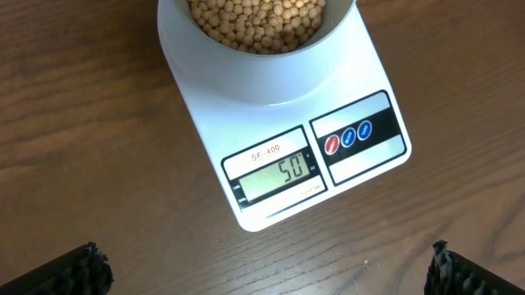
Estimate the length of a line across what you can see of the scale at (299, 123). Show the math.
Actual span ~ 15.0 cm
Opposite edges: (187, 105), (366, 31)
Apparent span = sqrt((366 - 187)**2 + (105 - 31)**2) = 194 px
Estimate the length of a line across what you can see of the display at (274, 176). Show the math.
Actual span ~ 5.1 cm
Opposite edges: (244, 189), (305, 163)
Apparent span = sqrt((305 - 244)**2 + (189 - 163)**2) = 66 px
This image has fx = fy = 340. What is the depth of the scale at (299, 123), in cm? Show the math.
Depth = focal length * actual span / apparent span = 340 * 15.0 / 194 = 26.3 cm
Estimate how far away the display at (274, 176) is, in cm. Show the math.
Depth = focal length * actual span / apparent span = 340 * 5.1 / 66 = 26.3 cm
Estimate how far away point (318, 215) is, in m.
0.279
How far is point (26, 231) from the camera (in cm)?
25.1
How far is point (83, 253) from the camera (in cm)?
8.9
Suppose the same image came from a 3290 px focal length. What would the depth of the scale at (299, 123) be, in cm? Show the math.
Depth = focal length * actual span / apparent span = 3290 * 15.0 / 194 = 254.4 cm
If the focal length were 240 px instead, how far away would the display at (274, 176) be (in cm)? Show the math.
Depth = focal length * actual span / apparent span = 240 * 5.1 / 66 = 18.5 cm
